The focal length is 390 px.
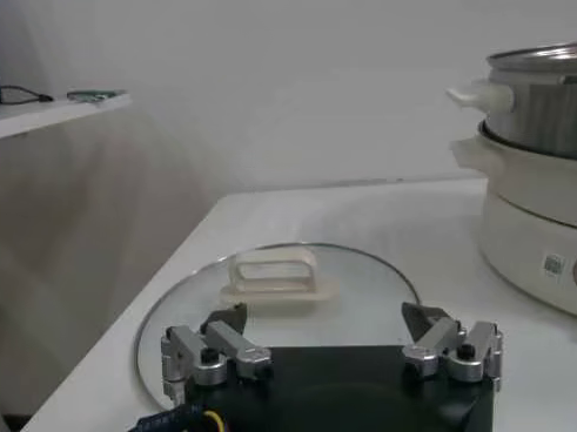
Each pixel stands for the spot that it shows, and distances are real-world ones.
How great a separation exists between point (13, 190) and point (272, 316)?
76.4 centimetres

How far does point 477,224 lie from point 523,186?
0.201 m

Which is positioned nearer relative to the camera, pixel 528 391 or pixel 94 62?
pixel 528 391

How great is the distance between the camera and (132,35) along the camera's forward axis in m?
0.693

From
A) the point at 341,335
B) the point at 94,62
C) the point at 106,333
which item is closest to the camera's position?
the point at 341,335

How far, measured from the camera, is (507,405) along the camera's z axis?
268 mm

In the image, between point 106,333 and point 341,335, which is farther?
point 106,333

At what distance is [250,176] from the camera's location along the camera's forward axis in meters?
0.761

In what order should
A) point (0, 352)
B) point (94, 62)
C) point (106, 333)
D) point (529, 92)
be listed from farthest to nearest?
point (0, 352) > point (94, 62) > point (106, 333) > point (529, 92)

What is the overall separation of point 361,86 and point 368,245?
0.304 m

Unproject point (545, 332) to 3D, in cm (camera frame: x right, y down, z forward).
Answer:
(22.6, 10.2, 32.4)

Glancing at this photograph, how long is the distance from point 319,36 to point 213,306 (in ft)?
1.547

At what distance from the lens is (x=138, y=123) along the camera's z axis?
756 mm

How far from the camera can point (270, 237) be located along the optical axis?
1.862 ft

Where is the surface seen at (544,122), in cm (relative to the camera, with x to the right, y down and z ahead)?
(20.5, -7.5, 29.8)

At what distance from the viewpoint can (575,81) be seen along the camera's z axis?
268 mm

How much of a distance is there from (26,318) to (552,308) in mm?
1159

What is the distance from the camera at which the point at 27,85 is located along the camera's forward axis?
76.3cm

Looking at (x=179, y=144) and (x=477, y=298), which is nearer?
(x=477, y=298)

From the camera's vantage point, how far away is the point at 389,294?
40.2 cm

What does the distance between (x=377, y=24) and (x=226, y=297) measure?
1.631 feet

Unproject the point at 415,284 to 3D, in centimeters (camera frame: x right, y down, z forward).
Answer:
(14.0, 7.6, 41.8)

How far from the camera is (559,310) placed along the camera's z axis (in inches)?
13.58
